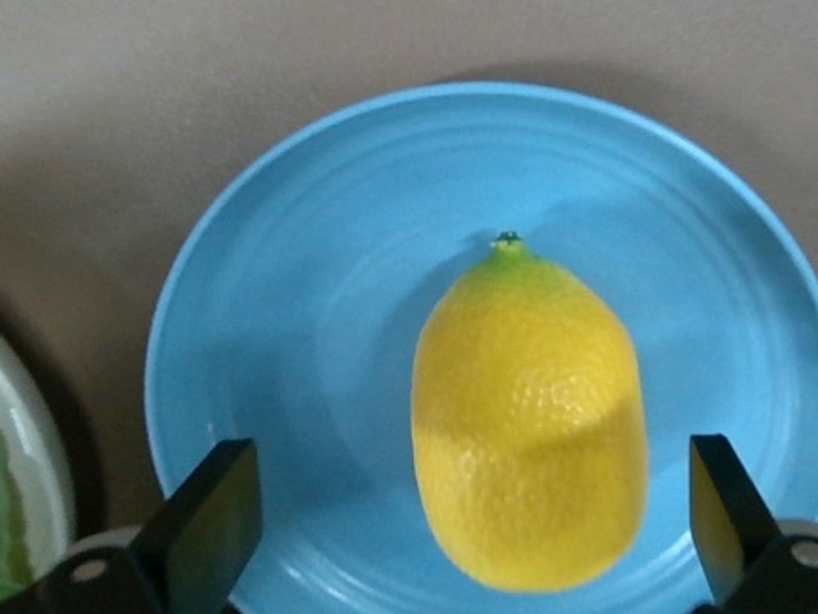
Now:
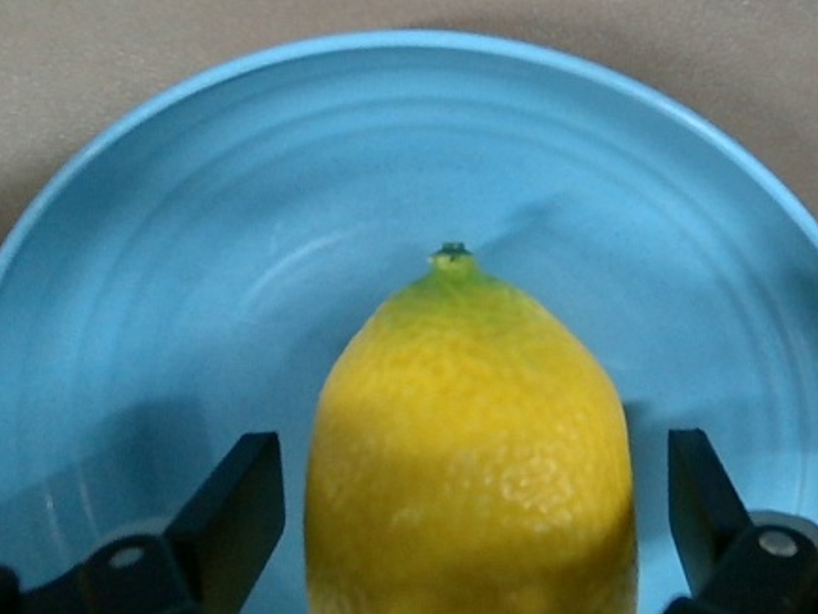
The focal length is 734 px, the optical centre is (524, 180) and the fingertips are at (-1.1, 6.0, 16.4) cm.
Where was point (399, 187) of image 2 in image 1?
[464, 191]
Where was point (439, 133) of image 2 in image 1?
[492, 150]
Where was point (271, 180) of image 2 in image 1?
[367, 190]
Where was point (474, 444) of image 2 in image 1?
[532, 367]
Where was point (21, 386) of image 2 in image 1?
[191, 344]
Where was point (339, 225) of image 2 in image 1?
[418, 221]
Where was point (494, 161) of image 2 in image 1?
[533, 170]
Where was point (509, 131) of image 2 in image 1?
[544, 148]
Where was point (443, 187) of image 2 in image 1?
[496, 190]
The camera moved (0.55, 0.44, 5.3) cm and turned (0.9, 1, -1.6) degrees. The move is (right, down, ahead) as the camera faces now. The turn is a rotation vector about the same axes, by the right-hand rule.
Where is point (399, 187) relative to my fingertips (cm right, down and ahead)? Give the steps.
In image 1: (464, 191)
Lens distortion: small
Corrected for the turn = (464, 191) rotated by (-0.9, -1, 1.6) degrees = (451, 201)
Disparity in x = 451 - 399 = 52 px
Pixels from centre = 451 - 524 = -73 px
Depth = (focal length * move right - pixels from centre * move ahead) / disparity = (734 * 0.55 - (-73) * 5.3) / 52 = (403.7 - (-386.9)) / 52 = 790.6 / 52 = 15.2 cm
Right of the camera = (x - centre x) * depth / focal length = (399 - 524) * 15.2 / 734 = -2.6 cm
Down from the camera = (y - centre y) * depth / focal length = (187 - 180) * 15.2 / 734 = 0.1 cm
From the fingertips = (right, down, depth) - fingertips = (-2.6, 0.1, 15.2) - (-1.1, 6.0, 16.4) = (-1.5, -5.9, -1.2) cm
Is that point where the fingertips would close? no
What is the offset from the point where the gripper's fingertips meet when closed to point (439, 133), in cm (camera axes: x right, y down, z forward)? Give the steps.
In image 1: (492, 150)
Lens distortion: small
Corrected for the turn = (492, 150) rotated by (-0.9, -1, 1.6) degrees = (480, 160)
Disparity in x = 480 - 439 = 41 px
Pixels from centre = 480 - 524 = -44 px
Depth = (focal length * move right - pixels from centre * move ahead) / disparity = (734 * 0.55 - (-44) * 5.3) / 41 = (403.7 - (-233.2)) / 41 = 636.9 / 41 = 15.5 cm
Right of the camera = (x - centre x) * depth / focal length = (439 - 524) * 15.5 / 734 = -1.8 cm
Down from the camera = (y - centre y) * depth / focal length = (133 - 180) * 15.5 / 734 = -1.0 cm
From the fingertips = (right, down, depth) - fingertips = (-1.8, -1.0, 15.5) - (-1.1, 6.0, 16.4) = (-0.7, -7.0, -0.9) cm
Is that point where the fingertips would close? no
